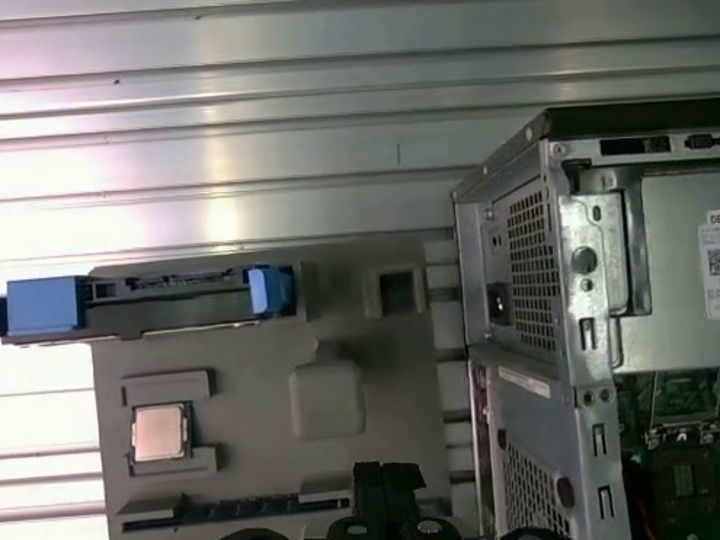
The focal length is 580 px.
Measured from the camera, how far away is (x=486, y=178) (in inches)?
11.75

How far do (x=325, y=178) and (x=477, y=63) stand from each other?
130mm

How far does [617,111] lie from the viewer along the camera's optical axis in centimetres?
21.6

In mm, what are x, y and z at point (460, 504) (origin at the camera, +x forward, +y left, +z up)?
(375, -65, -152)

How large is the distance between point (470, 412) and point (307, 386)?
18.1 cm

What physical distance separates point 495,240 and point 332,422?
167 mm

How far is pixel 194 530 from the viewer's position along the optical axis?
14.03 inches

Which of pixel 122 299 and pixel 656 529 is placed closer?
pixel 122 299

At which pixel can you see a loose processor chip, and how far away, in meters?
(162, 430), 0.353 meters

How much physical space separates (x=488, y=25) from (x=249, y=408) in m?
0.300

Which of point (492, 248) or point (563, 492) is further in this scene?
point (492, 248)

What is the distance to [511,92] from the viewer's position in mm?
391

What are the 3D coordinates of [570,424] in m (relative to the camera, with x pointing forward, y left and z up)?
(0.213, -0.077, -0.057)

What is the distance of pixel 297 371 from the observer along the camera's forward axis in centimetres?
23.2

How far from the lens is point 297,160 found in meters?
0.382

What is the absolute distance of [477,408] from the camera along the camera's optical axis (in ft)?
1.174

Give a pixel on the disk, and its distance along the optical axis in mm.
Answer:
(133, 306), 219 mm

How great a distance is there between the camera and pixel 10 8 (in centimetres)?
37.7

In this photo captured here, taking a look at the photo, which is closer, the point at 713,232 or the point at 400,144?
the point at 713,232
